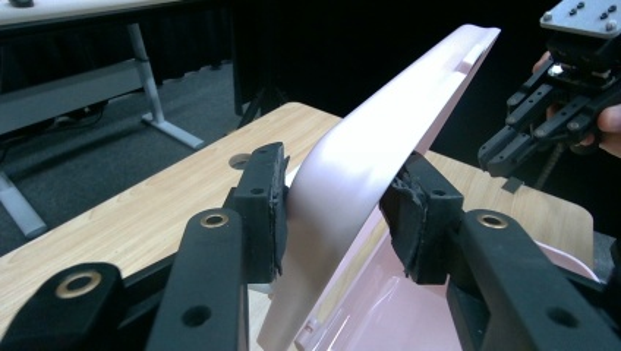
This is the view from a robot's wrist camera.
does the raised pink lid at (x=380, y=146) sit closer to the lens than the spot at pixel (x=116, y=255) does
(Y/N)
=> Y.
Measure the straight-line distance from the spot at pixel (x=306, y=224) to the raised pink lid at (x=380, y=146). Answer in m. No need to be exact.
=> I'd say 0.03 meters.
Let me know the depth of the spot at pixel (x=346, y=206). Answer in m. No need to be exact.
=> It's about 0.09 meters away.
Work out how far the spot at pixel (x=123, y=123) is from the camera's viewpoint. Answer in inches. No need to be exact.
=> It's about 72 inches away.
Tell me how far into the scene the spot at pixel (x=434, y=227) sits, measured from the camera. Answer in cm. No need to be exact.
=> Looks like 8 centimeters.
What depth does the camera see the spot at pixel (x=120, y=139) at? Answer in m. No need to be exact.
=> Its depth is about 1.70 meters.
